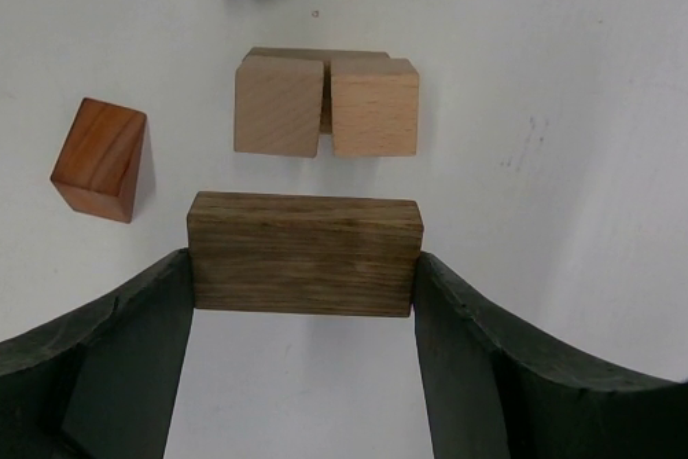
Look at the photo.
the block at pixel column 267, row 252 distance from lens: 13.9 centimeters
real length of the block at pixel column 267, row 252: 5.8 centimeters
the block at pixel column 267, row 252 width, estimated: 3.2 centimeters
